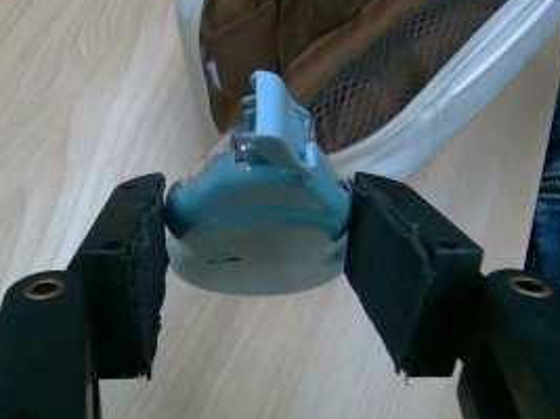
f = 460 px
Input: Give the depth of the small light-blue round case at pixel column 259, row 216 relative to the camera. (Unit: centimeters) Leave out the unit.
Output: 9.9
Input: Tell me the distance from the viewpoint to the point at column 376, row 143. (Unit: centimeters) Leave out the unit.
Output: 16.1
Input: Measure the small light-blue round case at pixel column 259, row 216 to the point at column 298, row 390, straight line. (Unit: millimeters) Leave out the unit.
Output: 131
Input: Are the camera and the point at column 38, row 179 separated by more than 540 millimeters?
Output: no
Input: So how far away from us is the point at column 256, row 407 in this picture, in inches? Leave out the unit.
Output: 7.8
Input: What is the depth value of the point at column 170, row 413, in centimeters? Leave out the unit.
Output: 19.2
